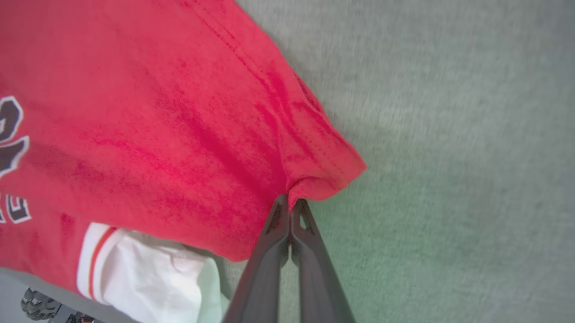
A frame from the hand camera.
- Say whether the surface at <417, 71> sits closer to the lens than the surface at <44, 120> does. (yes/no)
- yes
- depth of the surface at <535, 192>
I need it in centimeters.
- I'd estimate 10.7cm.
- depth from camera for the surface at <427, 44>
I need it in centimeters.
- It's 10.9cm away.
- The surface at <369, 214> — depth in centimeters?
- 12.2cm from the camera.
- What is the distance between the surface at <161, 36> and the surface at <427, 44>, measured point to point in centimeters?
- Roughly 14.6cm in a straight line.
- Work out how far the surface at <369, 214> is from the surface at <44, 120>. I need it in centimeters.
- The distance is about 21.8cm.
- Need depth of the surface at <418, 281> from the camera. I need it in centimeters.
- I'd estimate 12.2cm.
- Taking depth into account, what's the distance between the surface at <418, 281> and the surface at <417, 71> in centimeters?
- About 11.2cm, straight-line.
